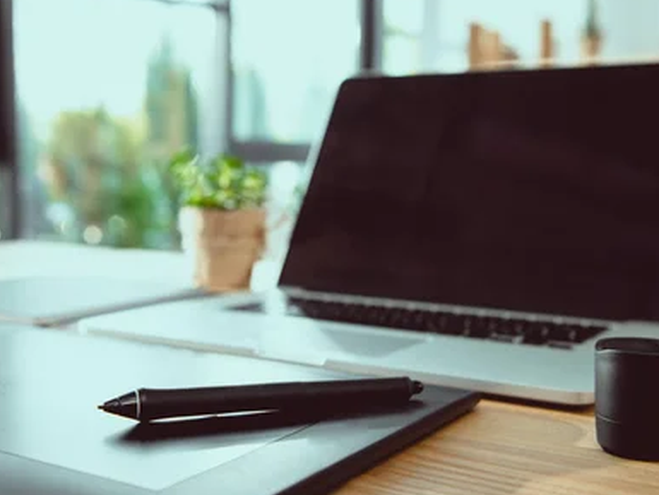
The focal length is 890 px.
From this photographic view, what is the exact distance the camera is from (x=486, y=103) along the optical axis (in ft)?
3.39

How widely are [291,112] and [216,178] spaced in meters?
2.54

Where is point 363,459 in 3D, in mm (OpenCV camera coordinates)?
(19, 117, 492)

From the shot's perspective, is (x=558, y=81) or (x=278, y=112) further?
(x=278, y=112)

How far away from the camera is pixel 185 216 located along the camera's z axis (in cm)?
121

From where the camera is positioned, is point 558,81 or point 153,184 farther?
point 153,184

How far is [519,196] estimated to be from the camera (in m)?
0.98

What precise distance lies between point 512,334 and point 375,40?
3574mm

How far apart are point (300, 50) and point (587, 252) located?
9.88 ft

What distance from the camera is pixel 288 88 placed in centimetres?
370

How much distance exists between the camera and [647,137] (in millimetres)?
945

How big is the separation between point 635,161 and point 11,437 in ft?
2.29

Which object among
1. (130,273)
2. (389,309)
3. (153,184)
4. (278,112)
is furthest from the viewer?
(278,112)

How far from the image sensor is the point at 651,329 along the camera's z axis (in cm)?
86

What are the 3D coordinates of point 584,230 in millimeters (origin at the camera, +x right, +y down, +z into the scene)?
(264, -18, 938)

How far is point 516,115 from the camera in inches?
39.9

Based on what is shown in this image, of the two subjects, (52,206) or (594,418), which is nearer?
(594,418)

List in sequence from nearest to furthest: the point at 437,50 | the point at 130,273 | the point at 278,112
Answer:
the point at 130,273 < the point at 278,112 < the point at 437,50

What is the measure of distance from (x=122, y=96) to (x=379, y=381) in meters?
2.50

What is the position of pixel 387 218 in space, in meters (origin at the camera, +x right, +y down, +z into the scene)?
(0.07, -0.03, 1.03)

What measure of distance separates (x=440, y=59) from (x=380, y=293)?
11.4ft

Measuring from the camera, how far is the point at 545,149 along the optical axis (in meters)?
0.99

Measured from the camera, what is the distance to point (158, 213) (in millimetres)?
3097
